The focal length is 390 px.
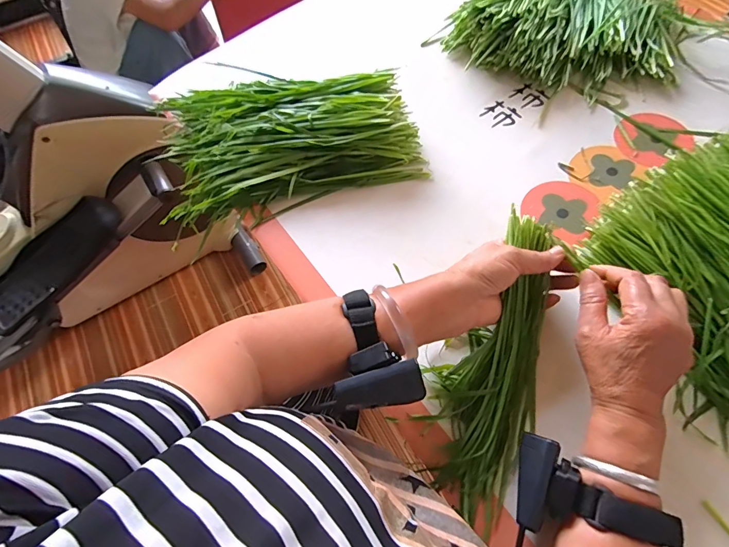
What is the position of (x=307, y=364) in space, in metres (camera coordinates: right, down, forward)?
(-0.045, 0.072, 0.306)

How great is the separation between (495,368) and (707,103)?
1.696 ft

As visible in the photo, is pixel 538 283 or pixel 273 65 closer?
pixel 538 283

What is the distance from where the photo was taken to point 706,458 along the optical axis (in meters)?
0.343

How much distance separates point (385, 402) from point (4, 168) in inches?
37.63

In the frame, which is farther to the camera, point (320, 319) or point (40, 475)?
point (320, 319)

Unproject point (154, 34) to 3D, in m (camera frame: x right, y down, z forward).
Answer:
(-0.654, -0.743, 1.203)

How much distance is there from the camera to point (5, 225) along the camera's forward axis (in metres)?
0.888

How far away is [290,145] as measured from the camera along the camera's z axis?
0.482m

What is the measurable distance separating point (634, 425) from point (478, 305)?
0.145 m

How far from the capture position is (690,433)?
35.2 cm

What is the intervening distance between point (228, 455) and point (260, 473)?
19 millimetres

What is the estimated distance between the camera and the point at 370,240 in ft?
1.550

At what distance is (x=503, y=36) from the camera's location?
0.557 metres

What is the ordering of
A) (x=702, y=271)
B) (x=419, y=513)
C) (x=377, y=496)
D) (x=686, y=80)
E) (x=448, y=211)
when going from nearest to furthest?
1. (x=377, y=496)
2. (x=419, y=513)
3. (x=702, y=271)
4. (x=448, y=211)
5. (x=686, y=80)

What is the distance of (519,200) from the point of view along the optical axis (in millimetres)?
480

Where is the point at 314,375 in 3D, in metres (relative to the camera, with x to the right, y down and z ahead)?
(-0.040, 0.081, 0.308)

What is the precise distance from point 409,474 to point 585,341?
18.4cm

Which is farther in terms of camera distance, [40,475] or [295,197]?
[295,197]

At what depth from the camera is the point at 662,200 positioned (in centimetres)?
37.6

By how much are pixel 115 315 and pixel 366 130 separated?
43.22 inches

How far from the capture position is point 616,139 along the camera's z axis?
1.690 feet

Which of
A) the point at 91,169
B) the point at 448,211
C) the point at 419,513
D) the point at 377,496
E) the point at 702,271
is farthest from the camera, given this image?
the point at 91,169
